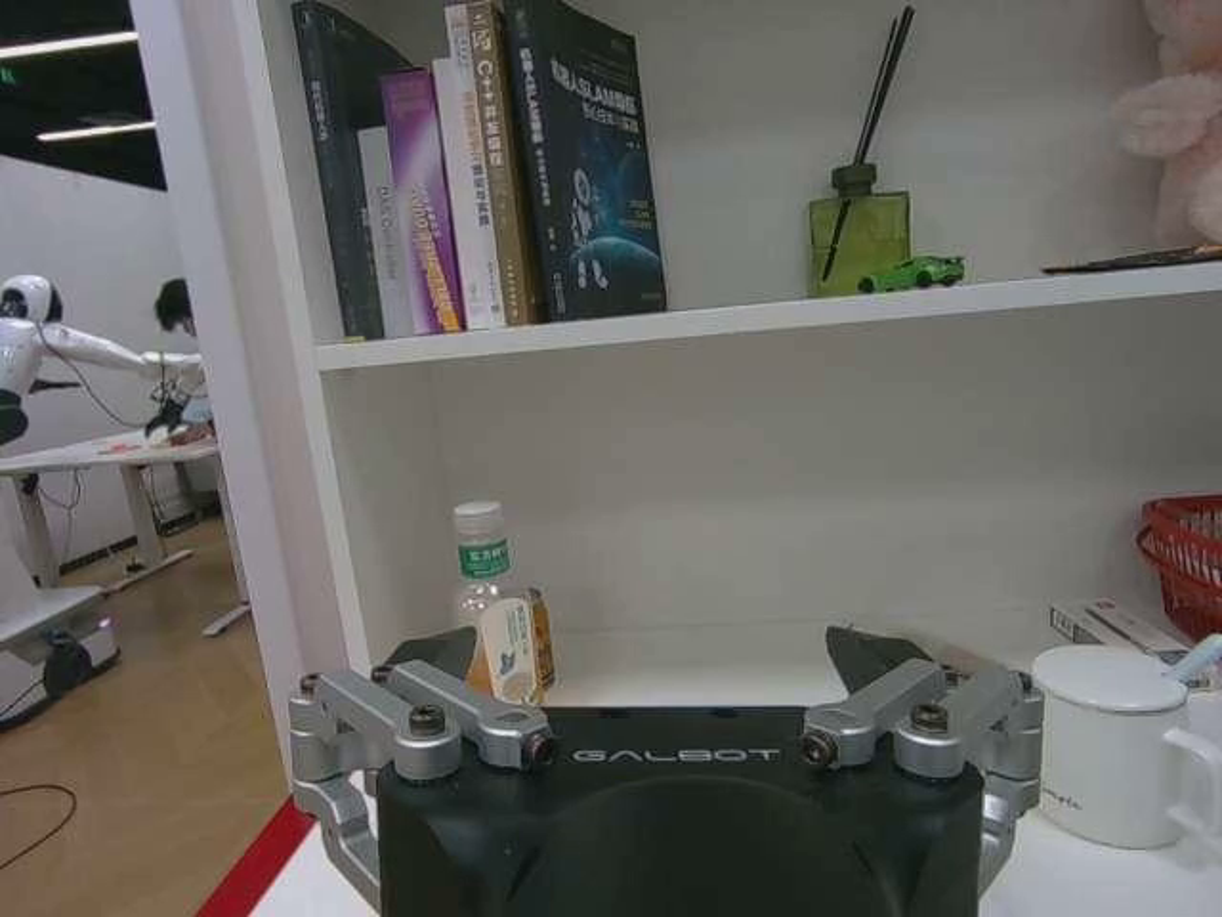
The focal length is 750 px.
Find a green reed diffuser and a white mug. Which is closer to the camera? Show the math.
Green reed diffuser: at (858, 228), depth ≈ 69.7 cm
White mug: at (1108, 742), depth ≈ 44.7 cm
Comparison: 44.7 < 69.7
Answer: white mug
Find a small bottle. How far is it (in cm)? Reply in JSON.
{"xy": [487, 602], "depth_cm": 61.9}
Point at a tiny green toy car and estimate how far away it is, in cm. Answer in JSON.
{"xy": [915, 274], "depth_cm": 56.8}
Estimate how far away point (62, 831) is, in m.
1.84
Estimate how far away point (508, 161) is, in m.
0.56
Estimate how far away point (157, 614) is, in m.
3.32
